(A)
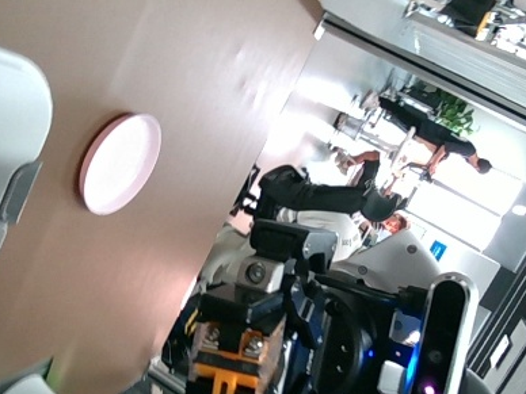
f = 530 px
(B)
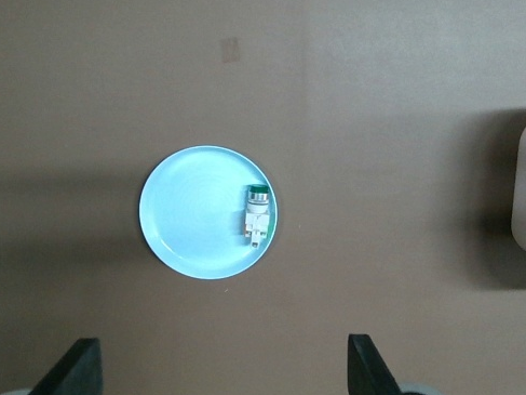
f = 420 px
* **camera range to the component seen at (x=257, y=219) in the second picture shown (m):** 0.546
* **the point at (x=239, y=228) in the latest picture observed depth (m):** 0.581
